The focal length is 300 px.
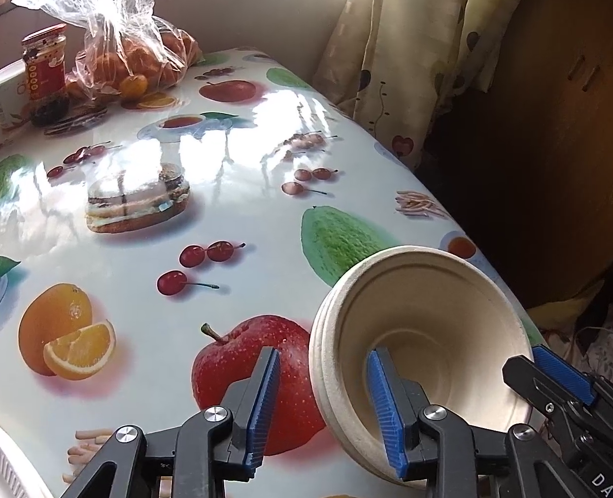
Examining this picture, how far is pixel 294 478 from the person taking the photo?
12.7cm

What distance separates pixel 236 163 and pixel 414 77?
396 mm

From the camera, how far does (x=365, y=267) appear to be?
150mm

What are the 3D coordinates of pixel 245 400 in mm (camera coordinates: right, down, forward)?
(-20, 47, 85)

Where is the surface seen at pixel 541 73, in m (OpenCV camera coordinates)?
(0.659, -0.535, 0.564)

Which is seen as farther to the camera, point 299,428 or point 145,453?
point 299,428

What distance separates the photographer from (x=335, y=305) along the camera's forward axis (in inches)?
5.26

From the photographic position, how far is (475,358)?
0.154 meters

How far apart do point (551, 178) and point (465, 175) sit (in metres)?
0.296

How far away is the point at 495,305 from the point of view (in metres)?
0.152

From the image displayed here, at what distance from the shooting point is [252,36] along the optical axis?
551 millimetres

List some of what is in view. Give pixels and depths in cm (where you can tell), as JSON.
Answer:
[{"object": "table", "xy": [225, 204], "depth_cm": 24.2}, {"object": "red jar", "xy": [46, 64]}, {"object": "curtain", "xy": [413, 47], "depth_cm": 43.2}, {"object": "white cup", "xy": [6, 91]}]

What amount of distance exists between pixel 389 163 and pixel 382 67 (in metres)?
0.270

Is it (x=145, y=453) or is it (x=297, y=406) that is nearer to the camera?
(x=145, y=453)

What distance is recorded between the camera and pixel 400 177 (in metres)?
0.327

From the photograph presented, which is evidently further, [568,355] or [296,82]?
[568,355]

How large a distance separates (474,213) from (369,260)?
896 millimetres

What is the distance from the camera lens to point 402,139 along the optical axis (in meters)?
0.541
